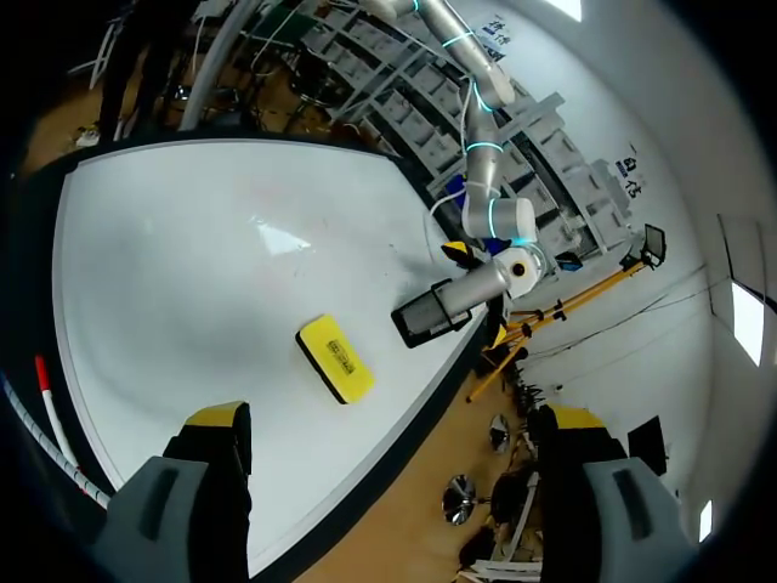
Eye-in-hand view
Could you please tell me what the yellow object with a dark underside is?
It looks like a whiteboard eraser.
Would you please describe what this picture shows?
A fisheye view from a gripper looks over a white tabletop with a few items on and around it, while a jointed robot arm reaches in from the side and shelving stands behind it.
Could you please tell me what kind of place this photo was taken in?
An indoor workshop or robotics lab
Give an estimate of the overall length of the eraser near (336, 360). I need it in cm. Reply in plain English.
Best guess, 11.1 cm.
